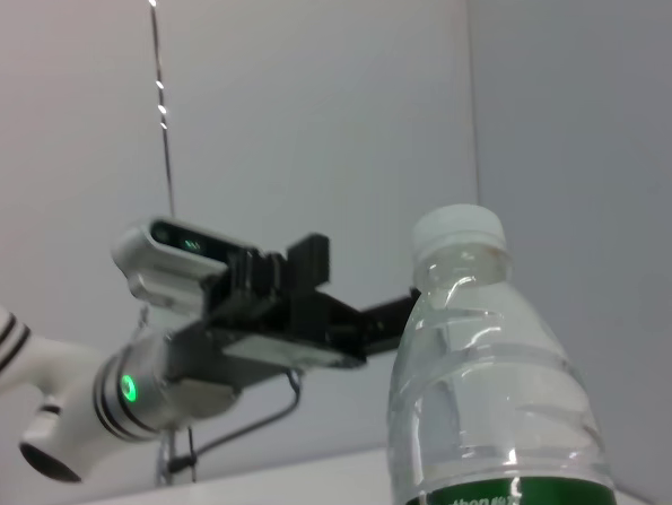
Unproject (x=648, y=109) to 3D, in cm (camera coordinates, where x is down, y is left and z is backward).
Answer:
(-12.8, -27.8, -61.1)

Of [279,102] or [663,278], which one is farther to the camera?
[279,102]

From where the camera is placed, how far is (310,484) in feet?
2.523

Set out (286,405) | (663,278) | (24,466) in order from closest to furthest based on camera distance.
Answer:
1. (663,278)
2. (24,466)
3. (286,405)

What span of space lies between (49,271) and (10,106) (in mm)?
176

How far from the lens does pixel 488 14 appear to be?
2.778ft

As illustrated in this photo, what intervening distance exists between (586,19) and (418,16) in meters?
0.258

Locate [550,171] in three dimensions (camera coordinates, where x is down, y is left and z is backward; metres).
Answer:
(-0.090, -0.236, -0.753)

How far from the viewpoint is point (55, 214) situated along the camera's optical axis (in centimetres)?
74.1

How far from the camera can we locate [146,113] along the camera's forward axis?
0.770 meters

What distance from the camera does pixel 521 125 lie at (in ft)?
2.621

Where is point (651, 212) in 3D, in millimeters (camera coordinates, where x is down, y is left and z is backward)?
(-36, -283, -617)

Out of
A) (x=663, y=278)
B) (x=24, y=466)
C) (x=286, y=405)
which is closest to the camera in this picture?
(x=663, y=278)

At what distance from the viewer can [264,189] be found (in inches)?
32.28

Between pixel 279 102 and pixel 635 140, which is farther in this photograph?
pixel 279 102

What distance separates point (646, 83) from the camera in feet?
2.006

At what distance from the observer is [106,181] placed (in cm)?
75.8

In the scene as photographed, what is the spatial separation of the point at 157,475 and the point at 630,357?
525 millimetres

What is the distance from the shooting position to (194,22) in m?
0.788

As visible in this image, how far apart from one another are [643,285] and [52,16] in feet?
2.149

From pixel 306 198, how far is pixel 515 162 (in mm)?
254

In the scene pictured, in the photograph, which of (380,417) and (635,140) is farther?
(380,417)

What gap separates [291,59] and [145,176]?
226 millimetres
